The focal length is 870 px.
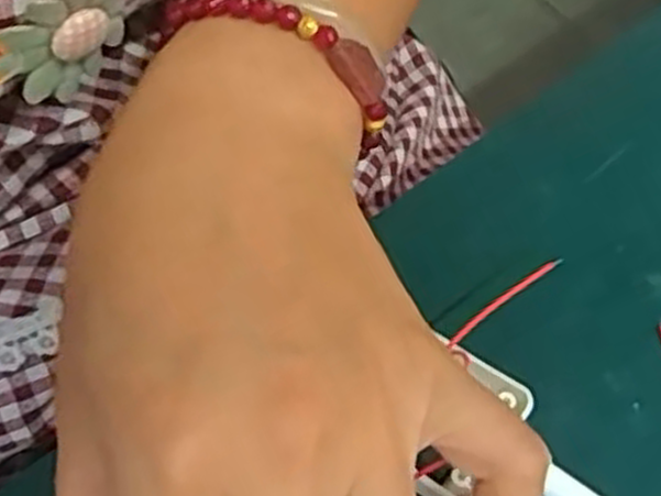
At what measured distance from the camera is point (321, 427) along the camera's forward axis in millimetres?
166

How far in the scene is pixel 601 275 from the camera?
0.252 m

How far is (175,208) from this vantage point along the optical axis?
0.184 meters

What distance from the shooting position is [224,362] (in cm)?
16.3

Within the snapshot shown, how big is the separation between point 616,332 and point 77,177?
186mm

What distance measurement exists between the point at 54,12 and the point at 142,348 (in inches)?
3.16

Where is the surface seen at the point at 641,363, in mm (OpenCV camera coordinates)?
(89, 33, 240)

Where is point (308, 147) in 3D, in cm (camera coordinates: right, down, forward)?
(-0.4, -2.3, 20.1)

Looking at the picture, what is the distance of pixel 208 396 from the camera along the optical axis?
0.528ft

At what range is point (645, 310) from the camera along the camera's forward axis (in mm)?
246

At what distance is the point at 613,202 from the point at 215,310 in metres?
0.147

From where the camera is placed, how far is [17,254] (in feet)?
0.973

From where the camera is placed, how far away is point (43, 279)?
310 millimetres

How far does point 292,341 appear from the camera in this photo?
0.560 ft

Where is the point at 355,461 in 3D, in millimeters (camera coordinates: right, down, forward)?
(6, 41, 171)
